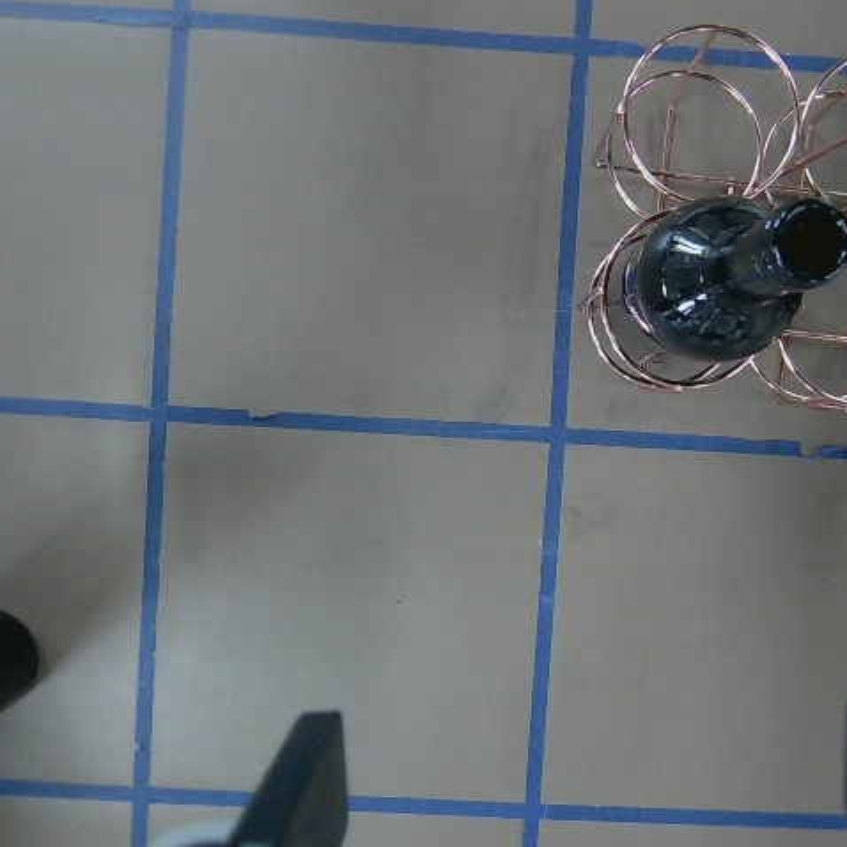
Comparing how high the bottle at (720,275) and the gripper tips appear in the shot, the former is higher.
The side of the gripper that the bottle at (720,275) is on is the right.
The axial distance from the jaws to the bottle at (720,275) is 0.174 meters.
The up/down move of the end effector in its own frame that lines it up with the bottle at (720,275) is 0.096 meters up.
